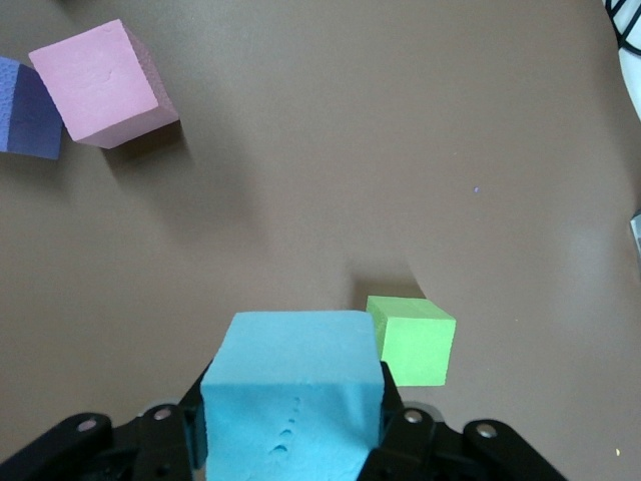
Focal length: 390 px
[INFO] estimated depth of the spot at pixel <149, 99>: 26 centimeters.
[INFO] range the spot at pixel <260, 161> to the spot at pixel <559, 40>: 30 centimeters.
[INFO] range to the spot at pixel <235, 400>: 12 centimeters.
